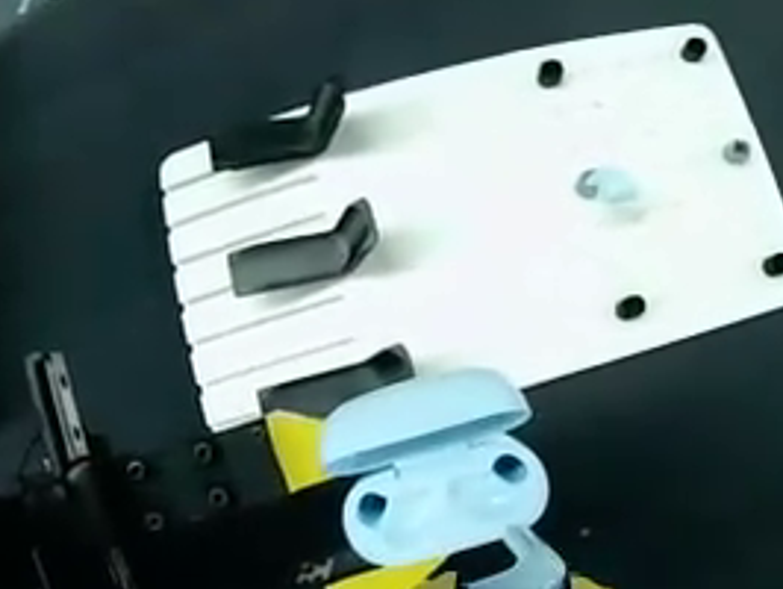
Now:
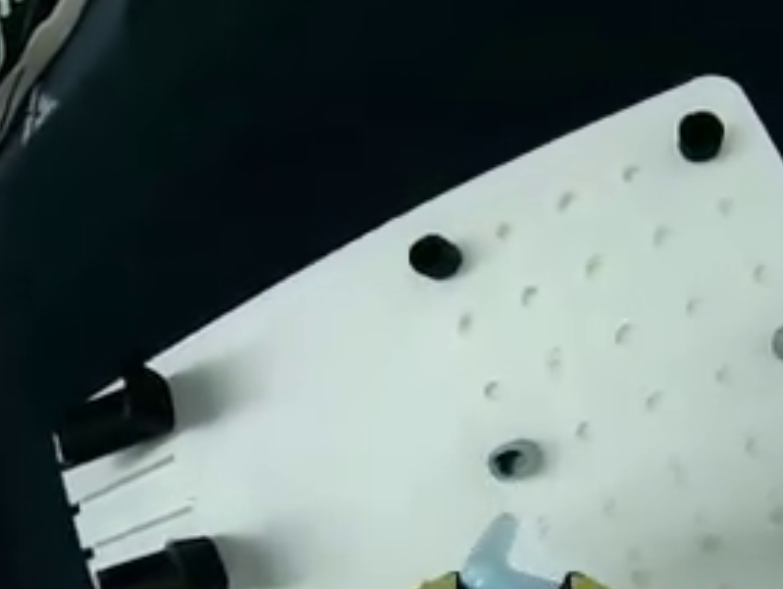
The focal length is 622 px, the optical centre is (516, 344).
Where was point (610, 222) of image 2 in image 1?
[646, 80]
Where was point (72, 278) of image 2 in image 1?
[199, 53]
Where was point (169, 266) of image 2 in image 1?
[318, 54]
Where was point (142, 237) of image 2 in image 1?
[290, 31]
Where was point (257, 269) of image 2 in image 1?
[405, 65]
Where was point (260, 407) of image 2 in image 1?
[408, 145]
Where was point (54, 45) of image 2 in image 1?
out of view
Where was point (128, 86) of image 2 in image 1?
out of view
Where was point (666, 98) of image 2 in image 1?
[678, 29]
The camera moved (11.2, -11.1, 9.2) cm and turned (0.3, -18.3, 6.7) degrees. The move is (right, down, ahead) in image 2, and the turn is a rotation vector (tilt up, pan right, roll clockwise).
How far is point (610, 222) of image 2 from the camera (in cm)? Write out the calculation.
Same point in image 1: (646, 80)
Lens distortion: too large to triangulate
Depth by eye ≈ 16.6 cm
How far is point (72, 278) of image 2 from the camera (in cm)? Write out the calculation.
Same point in image 1: (199, 53)
Lens distortion: too large to triangulate
Depth by eye ≈ 23.4 cm
